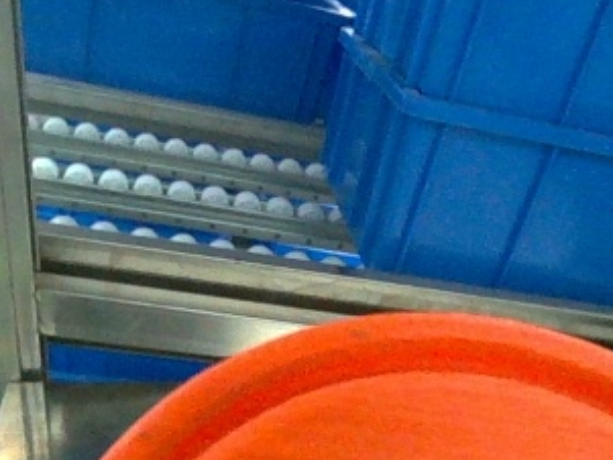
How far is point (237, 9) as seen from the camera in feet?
3.698

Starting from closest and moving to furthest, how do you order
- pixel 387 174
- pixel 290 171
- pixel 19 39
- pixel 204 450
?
1. pixel 204 450
2. pixel 19 39
3. pixel 387 174
4. pixel 290 171

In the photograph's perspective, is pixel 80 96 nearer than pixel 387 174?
No

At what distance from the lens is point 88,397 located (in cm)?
62.2

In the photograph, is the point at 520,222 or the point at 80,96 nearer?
the point at 520,222

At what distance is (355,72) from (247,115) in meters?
0.264

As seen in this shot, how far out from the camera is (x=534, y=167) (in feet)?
2.474

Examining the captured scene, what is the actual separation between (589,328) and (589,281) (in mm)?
58

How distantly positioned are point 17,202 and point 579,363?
1.798ft

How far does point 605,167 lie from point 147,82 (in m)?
0.635

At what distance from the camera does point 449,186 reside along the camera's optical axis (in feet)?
2.470

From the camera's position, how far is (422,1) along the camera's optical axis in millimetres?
750

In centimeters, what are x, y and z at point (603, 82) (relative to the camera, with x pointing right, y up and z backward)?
(25.4, 12.5, -73.5)

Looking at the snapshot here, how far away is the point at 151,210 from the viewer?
863mm

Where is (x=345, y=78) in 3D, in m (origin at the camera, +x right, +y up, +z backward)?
(0.043, 0.175, -0.991)

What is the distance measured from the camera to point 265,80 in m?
1.178

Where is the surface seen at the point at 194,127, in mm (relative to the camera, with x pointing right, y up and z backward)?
(-150, 134, -1102)

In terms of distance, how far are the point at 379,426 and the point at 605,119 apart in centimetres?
72.2

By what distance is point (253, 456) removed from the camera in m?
0.078

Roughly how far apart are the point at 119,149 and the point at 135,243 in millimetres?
333

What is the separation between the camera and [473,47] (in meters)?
0.712

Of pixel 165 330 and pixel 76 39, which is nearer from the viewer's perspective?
pixel 165 330

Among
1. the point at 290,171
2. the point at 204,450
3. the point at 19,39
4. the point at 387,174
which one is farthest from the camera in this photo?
the point at 290,171
